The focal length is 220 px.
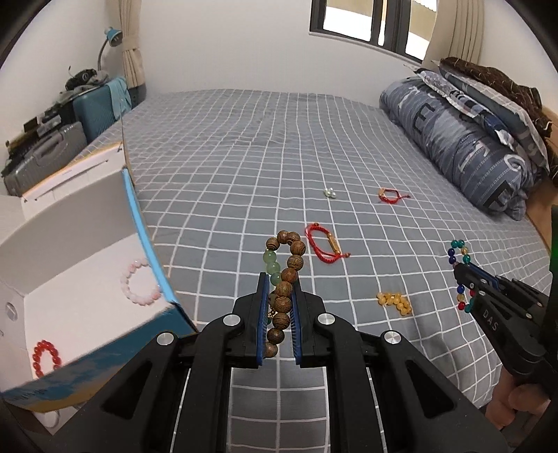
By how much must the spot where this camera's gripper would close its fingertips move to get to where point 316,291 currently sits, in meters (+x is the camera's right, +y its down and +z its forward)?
(0.051, 0.046, 0.136)

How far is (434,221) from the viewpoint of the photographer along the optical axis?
399 mm

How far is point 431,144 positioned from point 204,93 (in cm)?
111.3

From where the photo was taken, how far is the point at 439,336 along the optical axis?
0.215m

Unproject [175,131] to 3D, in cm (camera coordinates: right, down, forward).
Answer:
(-38.1, -36.2, 67.3)

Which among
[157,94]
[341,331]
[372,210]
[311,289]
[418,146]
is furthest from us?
[157,94]

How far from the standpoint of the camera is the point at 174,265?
0.901ft

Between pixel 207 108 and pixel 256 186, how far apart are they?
66.8cm

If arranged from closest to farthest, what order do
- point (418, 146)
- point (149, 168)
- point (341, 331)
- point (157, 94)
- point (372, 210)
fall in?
point (341, 331), point (372, 210), point (149, 168), point (418, 146), point (157, 94)

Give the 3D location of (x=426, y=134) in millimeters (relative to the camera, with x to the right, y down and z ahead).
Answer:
(614, -390, 666)

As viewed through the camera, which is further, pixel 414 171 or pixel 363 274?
pixel 414 171

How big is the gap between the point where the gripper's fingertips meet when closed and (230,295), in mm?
145

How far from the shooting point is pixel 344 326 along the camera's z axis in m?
0.071

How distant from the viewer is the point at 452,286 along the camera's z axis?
0.275 m

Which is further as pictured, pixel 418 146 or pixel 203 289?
pixel 418 146

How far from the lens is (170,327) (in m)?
0.139

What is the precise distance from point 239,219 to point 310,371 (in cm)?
25.6

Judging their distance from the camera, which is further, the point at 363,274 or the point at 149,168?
the point at 149,168

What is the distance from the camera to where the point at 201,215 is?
0.352 m

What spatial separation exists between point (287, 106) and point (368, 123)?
389 mm

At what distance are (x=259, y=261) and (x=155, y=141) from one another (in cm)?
60.8

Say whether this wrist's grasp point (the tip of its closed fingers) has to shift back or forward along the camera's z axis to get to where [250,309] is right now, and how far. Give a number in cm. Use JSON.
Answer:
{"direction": "back", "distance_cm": 4.5}

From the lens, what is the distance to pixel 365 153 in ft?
2.133

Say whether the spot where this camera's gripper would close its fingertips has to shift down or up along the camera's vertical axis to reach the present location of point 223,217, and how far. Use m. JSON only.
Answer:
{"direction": "up", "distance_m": 0.053}

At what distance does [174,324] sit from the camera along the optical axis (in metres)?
0.139

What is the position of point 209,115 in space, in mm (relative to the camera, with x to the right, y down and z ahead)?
(-293, -486, 789)

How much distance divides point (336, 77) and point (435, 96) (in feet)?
1.787
